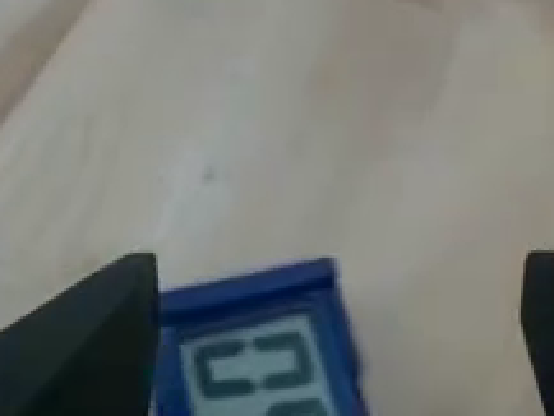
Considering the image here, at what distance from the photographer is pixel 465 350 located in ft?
0.497

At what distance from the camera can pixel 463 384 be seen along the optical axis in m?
0.149

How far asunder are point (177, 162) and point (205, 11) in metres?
0.040

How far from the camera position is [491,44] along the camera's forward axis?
184mm

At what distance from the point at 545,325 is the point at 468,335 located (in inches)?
2.03

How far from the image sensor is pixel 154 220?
0.532 ft

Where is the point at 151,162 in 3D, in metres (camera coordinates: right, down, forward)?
(-0.025, -0.010, 0.168)

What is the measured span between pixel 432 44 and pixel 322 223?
5.2 cm

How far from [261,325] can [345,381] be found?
0.65 inches

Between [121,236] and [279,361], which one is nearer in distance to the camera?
[279,361]

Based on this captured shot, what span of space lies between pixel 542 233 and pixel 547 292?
6.5cm

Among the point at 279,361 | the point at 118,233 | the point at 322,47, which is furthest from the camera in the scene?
the point at 322,47

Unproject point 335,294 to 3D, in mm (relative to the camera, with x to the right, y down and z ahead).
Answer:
(10, 14, 142)

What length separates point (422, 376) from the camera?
0.489ft

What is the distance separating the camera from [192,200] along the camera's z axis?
165mm

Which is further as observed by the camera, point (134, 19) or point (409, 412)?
point (134, 19)

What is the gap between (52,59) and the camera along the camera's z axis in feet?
0.590

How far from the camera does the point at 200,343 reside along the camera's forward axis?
0.139m

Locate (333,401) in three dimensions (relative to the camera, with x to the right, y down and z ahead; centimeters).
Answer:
(0.9, 3.1, 13.5)

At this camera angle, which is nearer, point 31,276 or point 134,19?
point 31,276

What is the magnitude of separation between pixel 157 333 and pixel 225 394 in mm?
36

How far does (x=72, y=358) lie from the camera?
7.5 cm

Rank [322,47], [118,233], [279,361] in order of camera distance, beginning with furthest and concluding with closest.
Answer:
[322,47] → [118,233] → [279,361]
